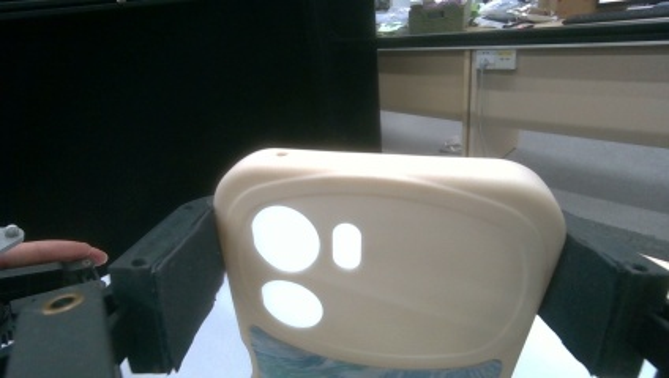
- the case at pixel [411, 237] distance to camera (centimeters): 7
- nearest to cam (point [513, 114]|point [204, 205]): point [204, 205]
- depth diff point [644, 244] - point [87, 81] (centimeters): 39
- camera-to-point [317, 230] distance (centimeters): 7
- lens-to-point [540, 248] distance (centimeters): 7
- Euclidean distance the case at pixel [411, 237] to point [114, 210] (centimeters): 112
- point [114, 210] range from camera (centimeters): 98
